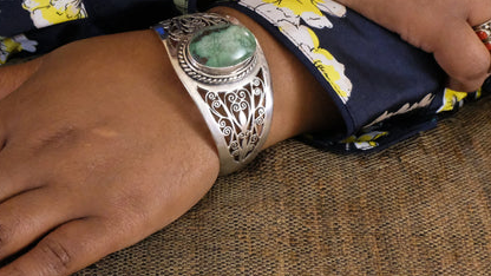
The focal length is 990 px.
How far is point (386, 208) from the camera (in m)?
0.41
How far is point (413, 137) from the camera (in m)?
0.45
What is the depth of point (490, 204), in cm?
41.6
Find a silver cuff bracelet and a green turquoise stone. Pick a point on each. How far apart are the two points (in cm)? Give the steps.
Silver cuff bracelet: pixel (223, 81), depth ≈ 39.3 cm
Green turquoise stone: pixel (222, 46), depth ≈ 39.3 cm
Gap across the image ≈ 1.4 cm
Depth gap = 39.3 - 39.3 = 0.0 cm
Distance = sqrt(gap across the image^2 + depth gap^2) = sqrt(1.4^2 + 0.0^2) = 1.4 cm
